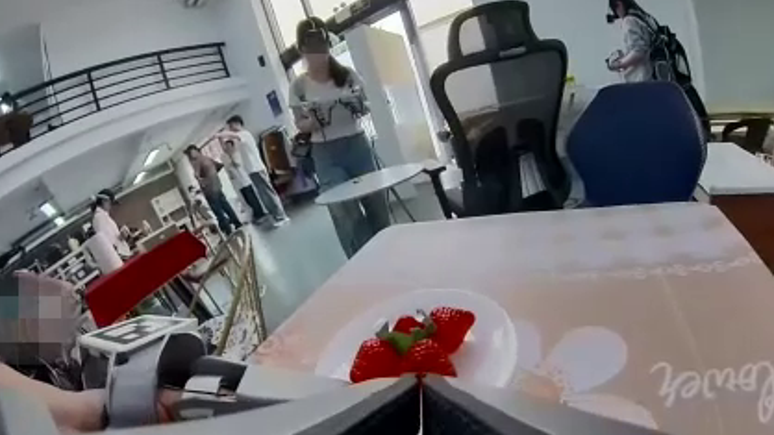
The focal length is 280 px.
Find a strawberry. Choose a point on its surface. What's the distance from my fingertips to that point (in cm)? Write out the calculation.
Where the fingertips would meet: at (402, 368), depth ≈ 10.7 cm
Strawberry: at (374, 360), depth ≈ 15.9 cm
Forward = object depth − fingertip depth = 15.9 − 10.7 = 5.2 cm
Right of the fingertips ≈ -2.0 cm
Down from the fingertips ≈ 2.1 cm
Straight-line distance = √(forward² + right² + down²) = √(5.2² + (-2.0)² + 2.1²) = 6.0 cm
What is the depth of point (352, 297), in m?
0.409
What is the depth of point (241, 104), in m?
4.558
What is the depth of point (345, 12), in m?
3.481
